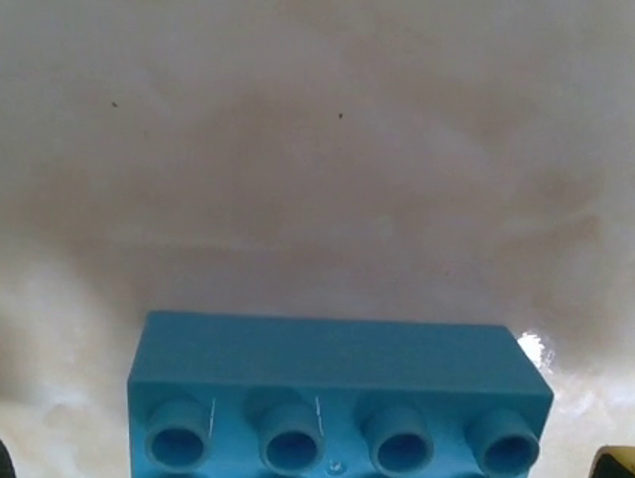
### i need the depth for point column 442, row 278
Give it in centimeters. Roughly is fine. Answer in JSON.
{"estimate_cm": 10}

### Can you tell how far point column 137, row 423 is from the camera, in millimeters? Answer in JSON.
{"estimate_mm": 85}

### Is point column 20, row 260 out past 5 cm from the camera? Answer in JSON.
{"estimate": true}

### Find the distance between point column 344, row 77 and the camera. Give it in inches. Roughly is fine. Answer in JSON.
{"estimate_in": 3}

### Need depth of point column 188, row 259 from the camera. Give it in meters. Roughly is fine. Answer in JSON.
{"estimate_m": 0.10}

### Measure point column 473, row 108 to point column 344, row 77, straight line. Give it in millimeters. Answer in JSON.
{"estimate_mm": 20}

